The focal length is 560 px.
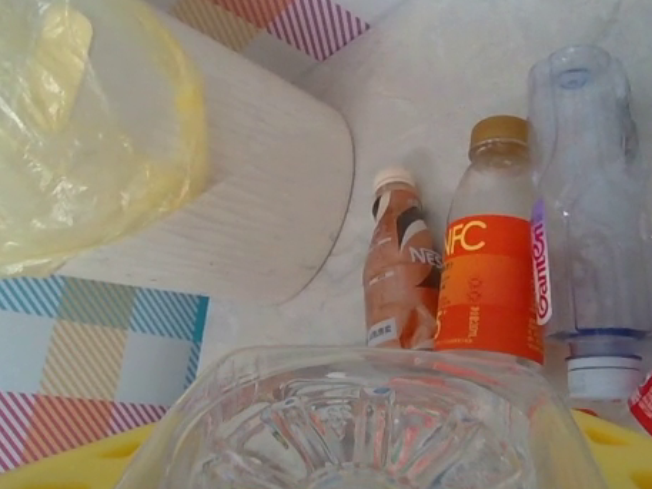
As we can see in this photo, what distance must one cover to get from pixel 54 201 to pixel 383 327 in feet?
0.69

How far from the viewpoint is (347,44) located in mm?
593

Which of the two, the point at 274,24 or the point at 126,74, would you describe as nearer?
the point at 126,74

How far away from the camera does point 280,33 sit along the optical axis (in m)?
0.59

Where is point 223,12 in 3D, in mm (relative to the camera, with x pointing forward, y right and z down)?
(570, -105, -238)

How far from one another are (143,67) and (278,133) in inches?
4.76

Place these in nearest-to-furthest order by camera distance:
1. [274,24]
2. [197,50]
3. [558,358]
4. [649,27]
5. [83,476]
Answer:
[83,476]
[558,358]
[649,27]
[197,50]
[274,24]

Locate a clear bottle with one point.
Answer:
[351,476]

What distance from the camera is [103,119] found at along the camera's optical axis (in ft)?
1.12

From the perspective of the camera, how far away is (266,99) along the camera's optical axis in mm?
468

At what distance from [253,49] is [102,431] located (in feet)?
1.58

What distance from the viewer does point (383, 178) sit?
1.406 feet

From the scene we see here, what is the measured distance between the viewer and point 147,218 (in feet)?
1.24

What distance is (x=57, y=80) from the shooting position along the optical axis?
331 mm

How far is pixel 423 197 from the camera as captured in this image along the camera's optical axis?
43.2 cm

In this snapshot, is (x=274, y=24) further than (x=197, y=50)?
Yes

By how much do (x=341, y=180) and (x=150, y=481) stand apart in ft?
1.45

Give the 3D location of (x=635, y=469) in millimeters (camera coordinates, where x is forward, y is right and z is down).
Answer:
(70, 39, 29)
